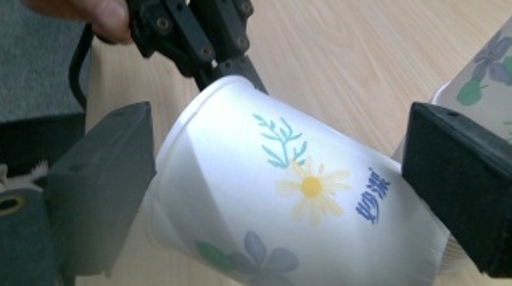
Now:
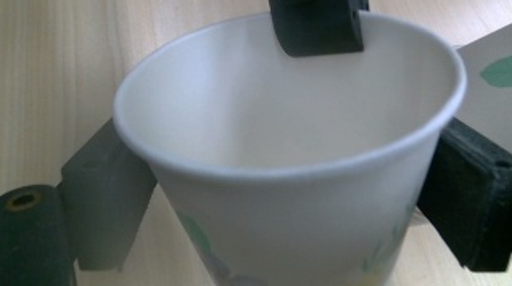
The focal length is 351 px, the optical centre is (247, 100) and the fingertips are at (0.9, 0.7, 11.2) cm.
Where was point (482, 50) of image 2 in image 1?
[456, 80]
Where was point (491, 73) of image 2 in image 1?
[462, 95]
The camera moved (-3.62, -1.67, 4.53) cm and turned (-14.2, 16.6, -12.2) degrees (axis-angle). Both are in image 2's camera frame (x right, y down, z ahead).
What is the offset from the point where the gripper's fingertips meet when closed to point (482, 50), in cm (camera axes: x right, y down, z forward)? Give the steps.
Same point in image 1: (456, 80)
Lens distortion: small
Corrected for the turn = (456, 80) rotated by (14.2, -16.6, 12.2) degrees = (348, 29)
Disparity in x = 348 - 482 = -134 px
Pixels from centre = 348 - 247 = 101 px
Depth = (focal length × move right - pixels from centre × move ahead) / disparity = (351 × (-3.62) - 101 × 4.53) / (-134) = (-1270.62 - 457.53) / (-134) = -1728.15 / (-134) = 12.9 cm
Right of the camera = (x - centre x) × depth / focal length = (482 - 247) × 12.9 / 351 = 8.6 cm
Down from the camera = (y - centre y) × depth / focal length = (50 - 100) × 12.9 / 351 = -1.8 cm
From the fingertips = (right, down, depth) - fingertips = (8.6, -1.8, 12.9) - (0.9, 0.7, 11.2) = (7.7, -2.5, 1.7) cm
Between the fingers? no
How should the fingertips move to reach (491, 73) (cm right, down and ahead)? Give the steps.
Same point in image 1: (462, 95)
Lens distortion: small
Corrected for the turn = (462, 95) rotated by (14.2, -16.6, 12.2) degrees = (349, 43)
Disparity in x = 349 - 491 = -142 px
Pixels from centre = 349 - 247 = 102 px
Depth = (focal length × move right - pixels from centre × move ahead) / disparity = (351 × (-3.62) - 102 × 4.53) / (-142) = (-1270.62 - 462.06) / (-142) = -1732.68 / (-142) = 12.2 cm
Right of the camera = (x - centre x) × depth / focal length = (491 - 247) × 12.2 / 351 = 8.5 cm
Down from the camera = (y - centre y) × depth / focal length = (73 - 100) × 12.2 / 351 = -0.9 cm
From the fingertips = (right, down, depth) - fingertips = (8.5, -0.9, 12.2) - (0.9, 0.7, 11.2) = (7.6, -1.6, 1.0) cm
Between the fingers? no
